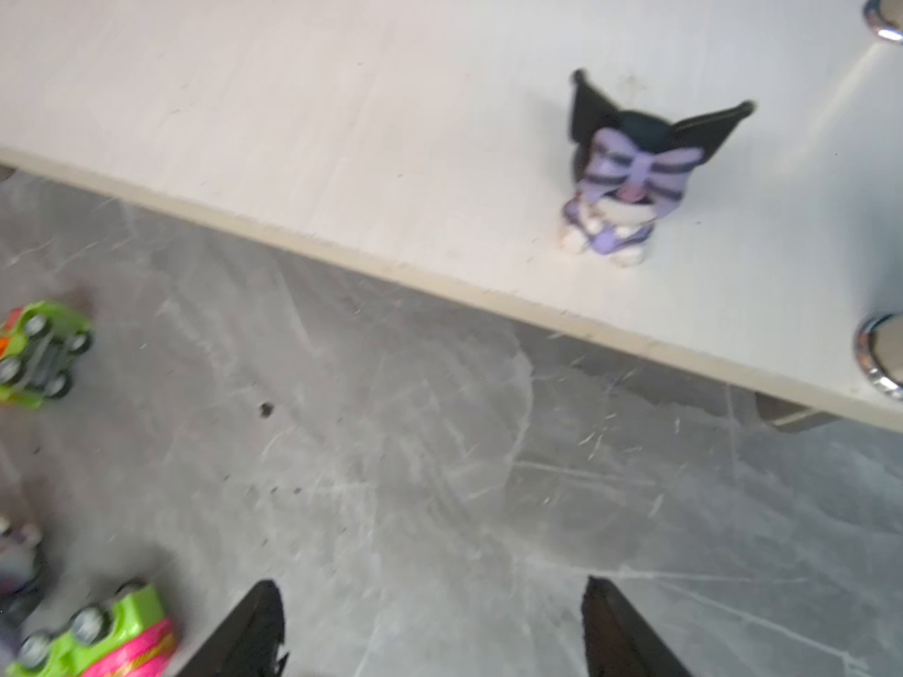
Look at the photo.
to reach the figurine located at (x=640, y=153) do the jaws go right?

yes

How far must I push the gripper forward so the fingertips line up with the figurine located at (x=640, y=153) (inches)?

Something like 3.2 inches.

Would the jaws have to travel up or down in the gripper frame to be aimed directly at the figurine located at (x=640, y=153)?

Move the gripper up.

